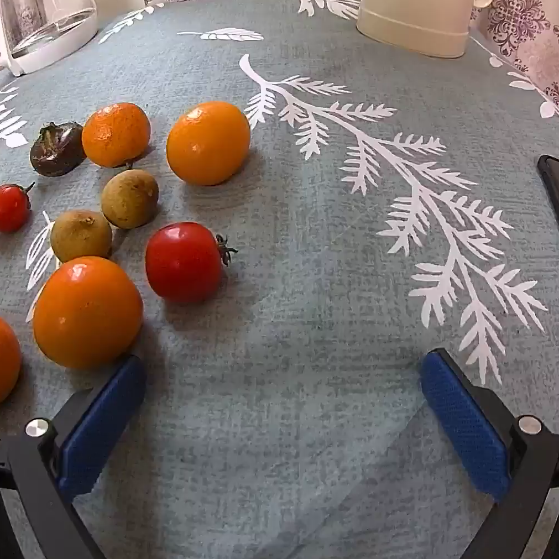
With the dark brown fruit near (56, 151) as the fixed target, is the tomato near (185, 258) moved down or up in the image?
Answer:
Up.
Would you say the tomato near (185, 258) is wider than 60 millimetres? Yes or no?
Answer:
No.
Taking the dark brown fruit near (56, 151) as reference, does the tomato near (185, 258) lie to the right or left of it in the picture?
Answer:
Right.
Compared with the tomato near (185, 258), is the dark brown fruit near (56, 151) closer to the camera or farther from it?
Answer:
Farther.
